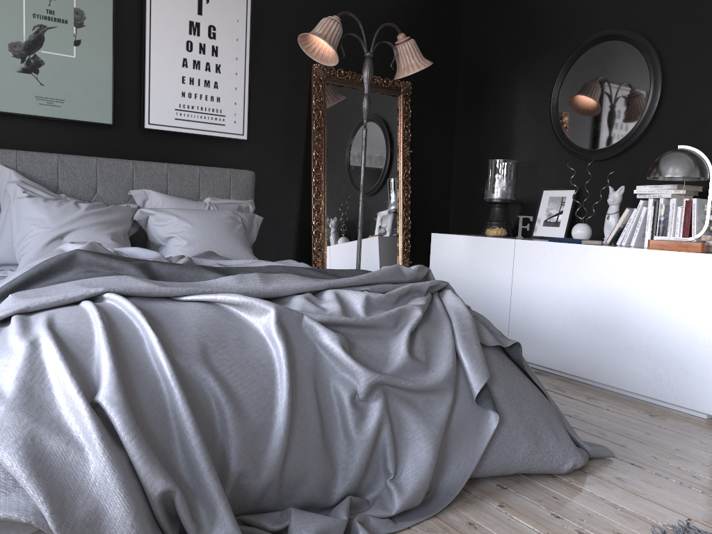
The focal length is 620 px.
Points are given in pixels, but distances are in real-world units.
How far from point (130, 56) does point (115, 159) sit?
73 centimetres

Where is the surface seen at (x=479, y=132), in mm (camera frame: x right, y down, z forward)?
(1113, -1325, 5561)

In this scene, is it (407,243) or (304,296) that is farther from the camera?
(407,243)

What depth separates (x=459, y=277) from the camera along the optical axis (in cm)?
485

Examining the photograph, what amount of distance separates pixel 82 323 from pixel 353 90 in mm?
3797

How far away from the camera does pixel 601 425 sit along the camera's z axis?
10.2 feet

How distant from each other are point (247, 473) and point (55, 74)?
3.27 metres

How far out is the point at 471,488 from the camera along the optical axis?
2.31 metres

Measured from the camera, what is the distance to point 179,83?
4366mm

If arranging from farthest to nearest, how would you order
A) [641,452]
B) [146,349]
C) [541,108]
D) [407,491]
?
[541,108]
[641,452]
[407,491]
[146,349]

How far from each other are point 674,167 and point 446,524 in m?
2.41

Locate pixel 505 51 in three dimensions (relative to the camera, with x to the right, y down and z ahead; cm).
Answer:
(128, -195, 528)

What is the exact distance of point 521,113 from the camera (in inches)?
202

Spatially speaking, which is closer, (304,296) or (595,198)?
(304,296)

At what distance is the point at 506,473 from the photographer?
236 cm

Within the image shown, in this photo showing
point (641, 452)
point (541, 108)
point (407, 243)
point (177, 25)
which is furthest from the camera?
point (407, 243)

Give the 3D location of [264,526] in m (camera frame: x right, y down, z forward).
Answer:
(-0.27, 0.73, 1.83)

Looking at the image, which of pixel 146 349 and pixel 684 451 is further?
pixel 684 451

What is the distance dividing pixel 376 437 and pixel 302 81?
359 cm

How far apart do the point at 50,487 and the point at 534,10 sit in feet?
16.2

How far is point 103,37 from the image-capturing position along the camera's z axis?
4.07 metres

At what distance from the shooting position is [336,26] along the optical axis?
4204 mm

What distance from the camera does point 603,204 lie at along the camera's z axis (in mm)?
4500
